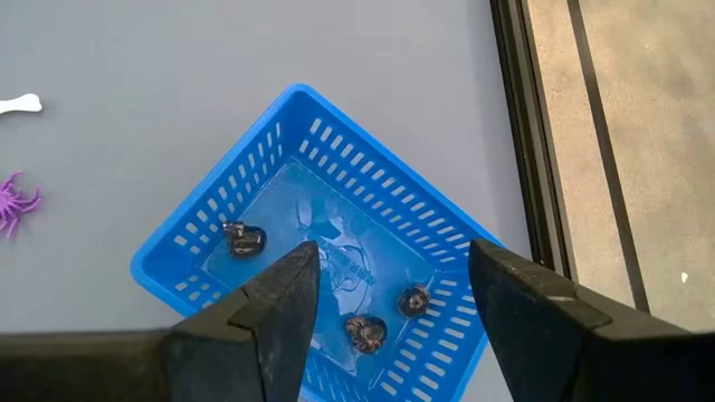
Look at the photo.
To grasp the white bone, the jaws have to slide left.
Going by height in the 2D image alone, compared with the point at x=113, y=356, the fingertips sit higher.
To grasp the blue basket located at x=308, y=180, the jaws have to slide left.
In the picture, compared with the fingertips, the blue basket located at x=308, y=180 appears higher.
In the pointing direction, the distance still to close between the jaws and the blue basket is 12 cm.
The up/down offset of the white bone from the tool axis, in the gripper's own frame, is 4 cm up.
